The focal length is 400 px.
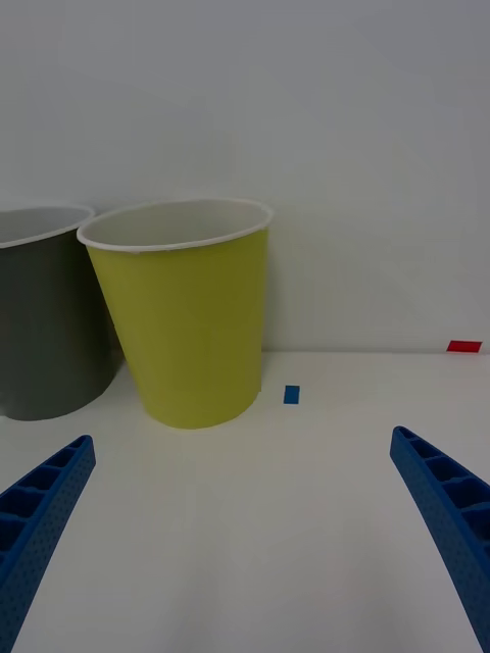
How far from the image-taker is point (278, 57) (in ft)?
1.420

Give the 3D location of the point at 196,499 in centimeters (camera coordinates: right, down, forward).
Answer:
(-4.3, 16.5, 38.8)

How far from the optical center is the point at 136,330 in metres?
0.407

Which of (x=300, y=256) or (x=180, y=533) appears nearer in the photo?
(x=180, y=533)

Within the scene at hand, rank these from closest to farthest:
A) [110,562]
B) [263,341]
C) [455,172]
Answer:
[110,562]
[455,172]
[263,341]

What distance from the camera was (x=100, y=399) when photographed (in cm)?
53.4

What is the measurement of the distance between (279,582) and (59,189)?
1.712 ft

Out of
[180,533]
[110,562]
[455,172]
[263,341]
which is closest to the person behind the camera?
[110,562]

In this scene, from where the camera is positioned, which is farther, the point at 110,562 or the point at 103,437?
the point at 103,437

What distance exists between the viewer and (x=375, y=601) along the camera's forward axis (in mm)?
300

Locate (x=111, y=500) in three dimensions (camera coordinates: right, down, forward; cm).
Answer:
(-12.7, 16.8, 39.2)

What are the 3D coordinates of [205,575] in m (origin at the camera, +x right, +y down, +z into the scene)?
(-0.029, 0.201, 0.324)

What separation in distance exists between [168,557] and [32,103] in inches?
20.72

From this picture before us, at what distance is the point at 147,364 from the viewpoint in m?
0.434

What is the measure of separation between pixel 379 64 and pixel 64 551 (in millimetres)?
573

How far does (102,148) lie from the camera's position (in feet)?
1.639

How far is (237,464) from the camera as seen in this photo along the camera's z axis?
425 millimetres

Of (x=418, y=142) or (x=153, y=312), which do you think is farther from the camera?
(x=418, y=142)

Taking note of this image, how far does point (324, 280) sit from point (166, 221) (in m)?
0.226

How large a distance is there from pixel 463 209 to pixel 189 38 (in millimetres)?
379

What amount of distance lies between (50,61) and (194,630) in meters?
0.585

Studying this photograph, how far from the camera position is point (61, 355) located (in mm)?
469

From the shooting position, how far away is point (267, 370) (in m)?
0.575
